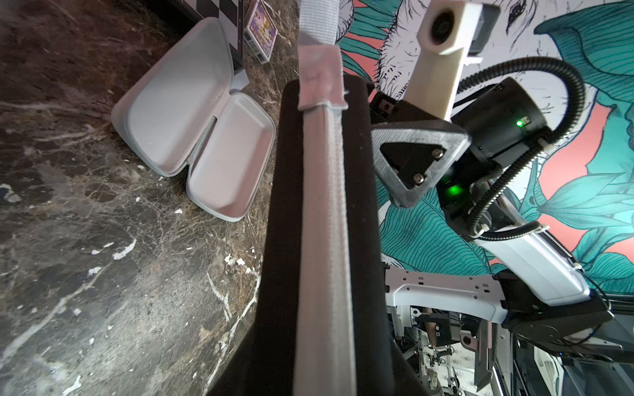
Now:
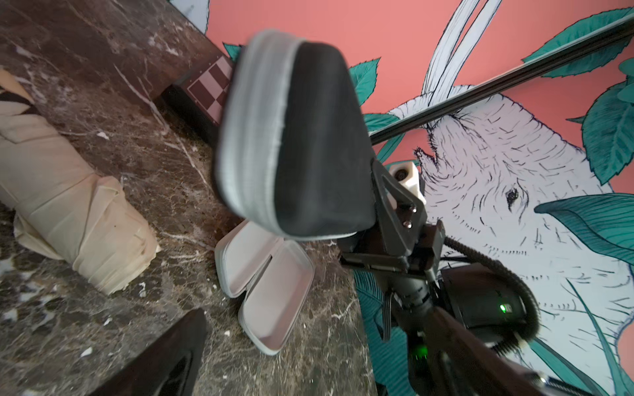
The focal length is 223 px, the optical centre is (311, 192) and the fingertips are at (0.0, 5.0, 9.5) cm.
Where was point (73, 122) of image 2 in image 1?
out of view
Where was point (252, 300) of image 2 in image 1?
[200, 173]
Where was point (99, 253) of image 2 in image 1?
out of view
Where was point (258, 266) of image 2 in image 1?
[199, 133]
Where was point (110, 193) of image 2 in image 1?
out of view
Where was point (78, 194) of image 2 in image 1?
out of view
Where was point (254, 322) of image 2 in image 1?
[208, 195]
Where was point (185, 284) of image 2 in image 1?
[89, 173]
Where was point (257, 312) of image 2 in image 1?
[211, 183]
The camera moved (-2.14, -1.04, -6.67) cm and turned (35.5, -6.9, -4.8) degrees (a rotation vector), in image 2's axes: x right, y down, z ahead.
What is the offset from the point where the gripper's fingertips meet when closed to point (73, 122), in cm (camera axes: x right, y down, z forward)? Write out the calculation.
In image 1: out of view, so can't triangulate
Depth by eye ≈ 19.6 cm
Right of the camera ≈ -21.1 cm
Down from the camera ≈ -5.7 cm
From the fingertips = (right, down, depth) - fingertips = (-21.1, -5.7, 19.6) - (0.0, 5.0, 9.5) = (-21.1, -10.7, 10.1) cm
Between the fingers? no
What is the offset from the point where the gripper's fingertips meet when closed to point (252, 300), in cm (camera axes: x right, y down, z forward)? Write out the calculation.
In image 1: (200, 173)
Lens distortion: small
Corrected for the turn = (200, 173) rotated by (-35.5, 6.9, 4.8) degrees = (216, 311)
Shift in x = 216 - 252 = -36 px
Pixels from centre = 216 - 311 = -95 px
Depth = (focal length * move right - pixels from centre * move ahead) / shift = (223 * (-2.14) - (-95) * (-6.67)) / (-36) = (-477.22 - 633.65) / (-36) = -1110.87 / (-36) = 30.9 cm
Right of the camera ≈ -8.1 cm
Down from the camera ≈ 14.1 cm
From the fingertips = (right, down, depth) - fingertips = (-8.1, 14.1, 30.9) - (0.0, 5.0, 9.5) = (-8.1, 9.1, 21.4) cm
Between the fingers? no
